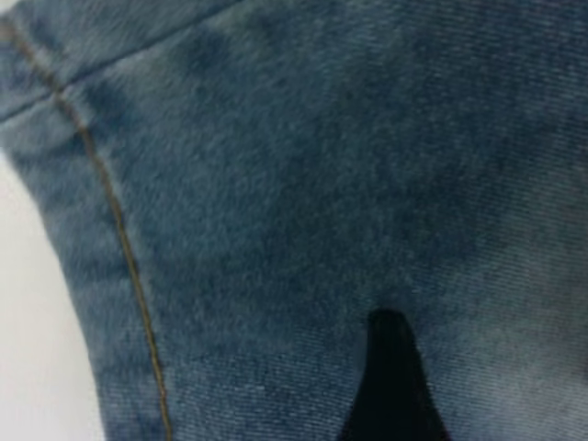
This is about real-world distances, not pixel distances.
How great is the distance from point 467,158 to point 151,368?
0.09 meters

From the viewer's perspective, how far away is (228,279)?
0.433ft

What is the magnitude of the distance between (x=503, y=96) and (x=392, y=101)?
22 millimetres

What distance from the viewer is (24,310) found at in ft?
0.48

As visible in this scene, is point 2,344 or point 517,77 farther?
point 2,344

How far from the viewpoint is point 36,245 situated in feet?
0.46

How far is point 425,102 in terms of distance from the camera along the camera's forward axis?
0.12 meters

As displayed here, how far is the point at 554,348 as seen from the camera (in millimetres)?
123

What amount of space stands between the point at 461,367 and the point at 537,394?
17mm

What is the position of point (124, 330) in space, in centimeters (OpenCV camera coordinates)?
(-4.4, 2.6, 14.2)

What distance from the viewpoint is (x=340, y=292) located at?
128 mm

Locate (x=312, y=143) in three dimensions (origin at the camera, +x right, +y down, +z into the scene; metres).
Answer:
(0.003, -0.018, 0.123)

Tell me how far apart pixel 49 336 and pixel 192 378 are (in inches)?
1.67

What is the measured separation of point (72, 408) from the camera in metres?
0.16

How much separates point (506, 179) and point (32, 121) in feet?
0.35

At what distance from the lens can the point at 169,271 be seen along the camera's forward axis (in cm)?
13.5

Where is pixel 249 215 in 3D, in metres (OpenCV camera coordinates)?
(-0.011, -0.003, 0.128)

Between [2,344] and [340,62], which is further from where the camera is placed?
[2,344]

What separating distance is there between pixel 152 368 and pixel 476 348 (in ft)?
0.26

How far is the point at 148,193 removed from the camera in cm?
13.1
